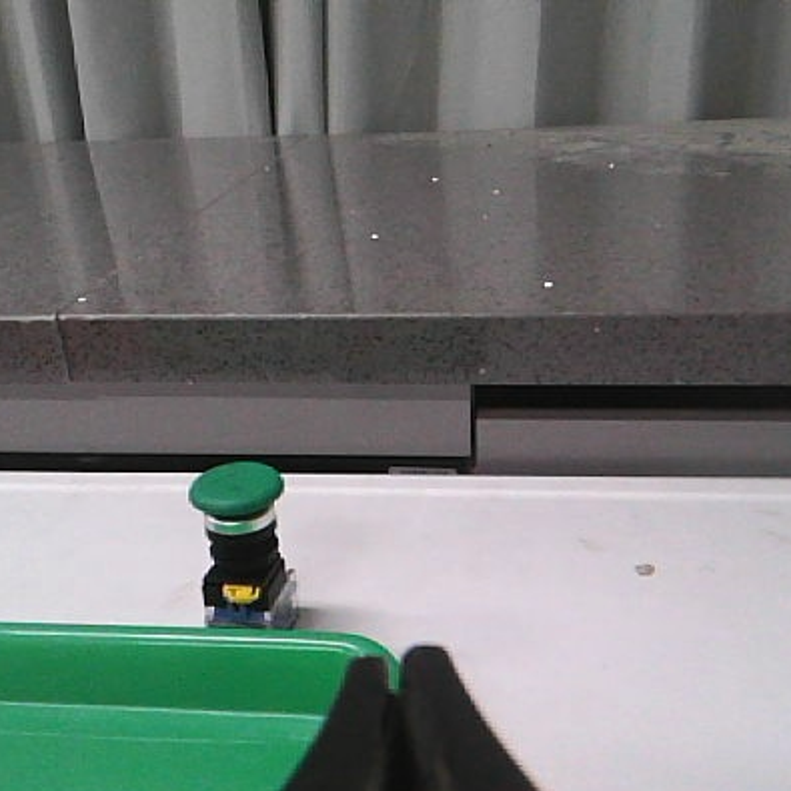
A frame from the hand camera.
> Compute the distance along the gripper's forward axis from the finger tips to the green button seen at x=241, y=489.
27 cm
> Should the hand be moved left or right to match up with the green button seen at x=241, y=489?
Left
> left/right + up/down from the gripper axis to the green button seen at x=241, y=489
6 cm left, 8 cm down
